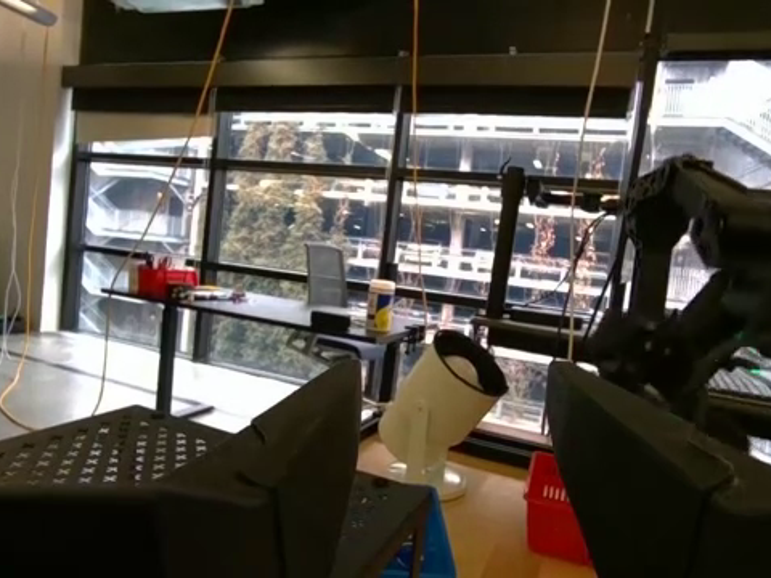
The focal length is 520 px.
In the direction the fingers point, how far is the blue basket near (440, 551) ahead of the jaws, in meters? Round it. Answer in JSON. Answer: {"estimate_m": 0.22}
